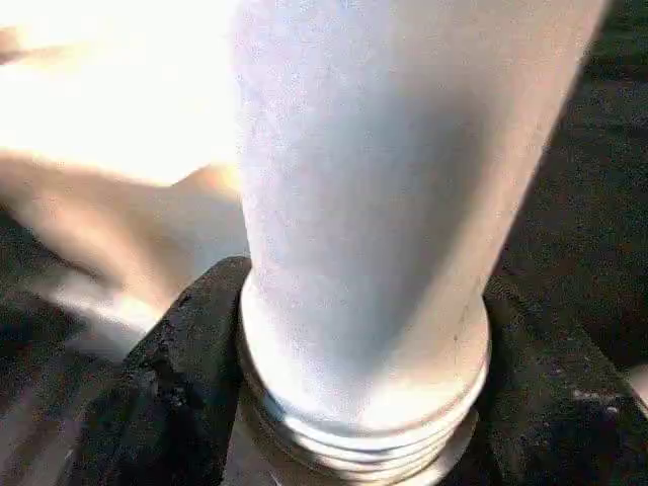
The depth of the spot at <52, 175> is 19 cm.
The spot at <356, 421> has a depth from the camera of 7 cm.
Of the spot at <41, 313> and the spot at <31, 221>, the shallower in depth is the spot at <41, 313>.
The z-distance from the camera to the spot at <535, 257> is 16 cm.
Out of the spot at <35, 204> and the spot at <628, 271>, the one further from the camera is the spot at <35, 204>.
